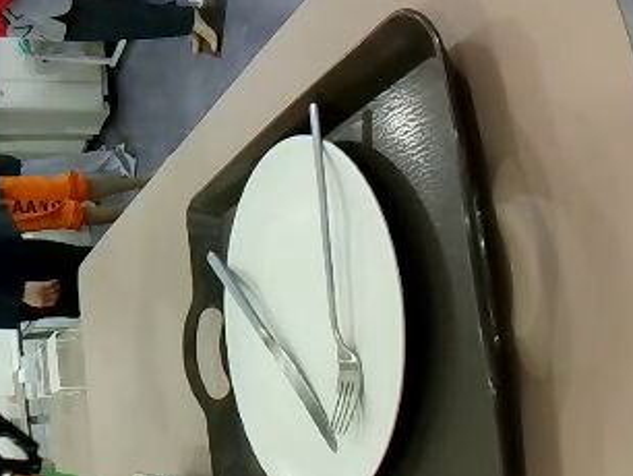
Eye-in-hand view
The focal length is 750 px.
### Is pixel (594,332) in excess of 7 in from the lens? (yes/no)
Yes

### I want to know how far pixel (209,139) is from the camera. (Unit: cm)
About 73.0 cm

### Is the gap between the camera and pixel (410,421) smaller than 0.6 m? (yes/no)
Yes

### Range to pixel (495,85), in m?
About 0.378 m

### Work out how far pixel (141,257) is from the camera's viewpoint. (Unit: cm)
About 94.0 cm

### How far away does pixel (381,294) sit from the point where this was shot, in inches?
About 17.0 in

